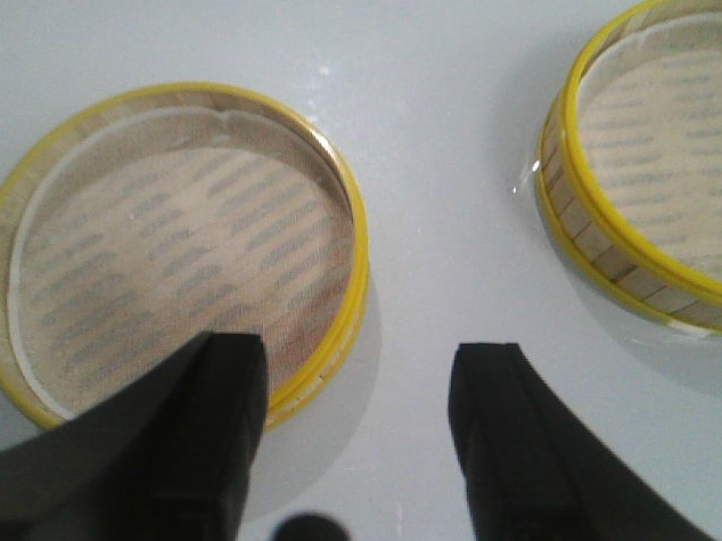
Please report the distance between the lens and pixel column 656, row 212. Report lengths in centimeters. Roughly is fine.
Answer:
34 centimeters
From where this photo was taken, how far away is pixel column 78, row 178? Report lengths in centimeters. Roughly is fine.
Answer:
36 centimeters
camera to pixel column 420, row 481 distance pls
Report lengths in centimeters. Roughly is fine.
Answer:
33 centimeters
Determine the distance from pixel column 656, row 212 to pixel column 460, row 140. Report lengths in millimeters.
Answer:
135 millimeters
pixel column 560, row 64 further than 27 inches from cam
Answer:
Nope
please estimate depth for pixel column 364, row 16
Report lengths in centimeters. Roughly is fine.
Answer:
43 centimeters
